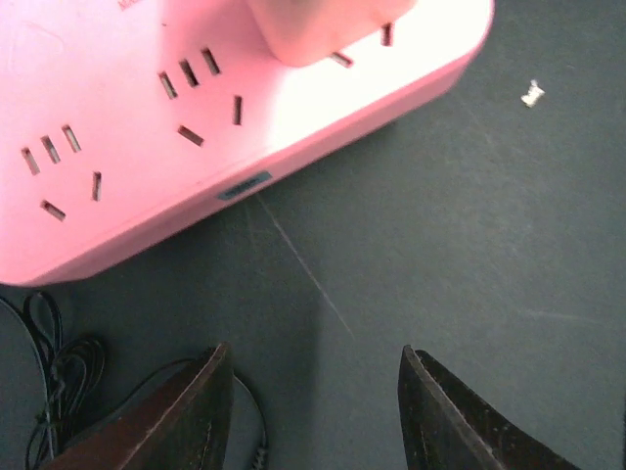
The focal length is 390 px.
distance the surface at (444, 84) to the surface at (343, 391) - 0.12 meters
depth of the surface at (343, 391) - 0.16 meters
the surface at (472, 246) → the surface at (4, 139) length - 0.16 meters
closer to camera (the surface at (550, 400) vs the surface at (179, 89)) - the surface at (179, 89)
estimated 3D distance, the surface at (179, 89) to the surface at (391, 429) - 0.15 meters
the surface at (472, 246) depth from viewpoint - 0.15 meters
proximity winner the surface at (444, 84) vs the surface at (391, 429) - the surface at (444, 84)
